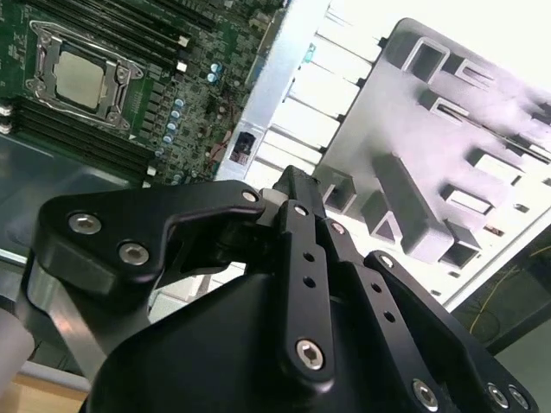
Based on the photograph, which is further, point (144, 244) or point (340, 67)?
point (340, 67)

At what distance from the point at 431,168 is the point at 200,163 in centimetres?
25.1

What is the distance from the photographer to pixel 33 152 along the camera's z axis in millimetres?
351

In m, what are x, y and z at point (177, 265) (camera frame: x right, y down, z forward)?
(-0.029, 0.018, 0.101)

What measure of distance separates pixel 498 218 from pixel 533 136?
0.107m

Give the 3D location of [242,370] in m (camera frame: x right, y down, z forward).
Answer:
(-0.006, 0.031, 0.064)

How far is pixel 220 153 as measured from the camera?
1.074 feet

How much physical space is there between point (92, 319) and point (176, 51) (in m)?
0.286

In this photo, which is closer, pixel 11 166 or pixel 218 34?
pixel 218 34

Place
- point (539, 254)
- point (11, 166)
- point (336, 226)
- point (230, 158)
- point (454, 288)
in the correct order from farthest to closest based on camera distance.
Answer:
1. point (539, 254)
2. point (454, 288)
3. point (11, 166)
4. point (230, 158)
5. point (336, 226)

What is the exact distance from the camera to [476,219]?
0.406 metres

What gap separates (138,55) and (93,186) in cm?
14.2

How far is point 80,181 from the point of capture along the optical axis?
35.4 cm

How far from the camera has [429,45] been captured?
278mm

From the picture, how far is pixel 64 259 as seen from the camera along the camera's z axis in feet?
0.226

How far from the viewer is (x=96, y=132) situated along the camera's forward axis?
35.0 centimetres

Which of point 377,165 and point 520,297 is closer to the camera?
point 377,165

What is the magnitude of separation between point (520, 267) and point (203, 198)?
175.1cm

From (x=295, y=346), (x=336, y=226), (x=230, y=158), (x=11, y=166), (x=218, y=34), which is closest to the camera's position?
(x=295, y=346)

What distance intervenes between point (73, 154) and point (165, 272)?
333mm

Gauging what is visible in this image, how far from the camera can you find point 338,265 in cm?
10.9

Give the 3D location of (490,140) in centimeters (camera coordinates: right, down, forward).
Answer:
(22.4, -6.9, 35.3)

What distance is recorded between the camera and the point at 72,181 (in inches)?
13.61
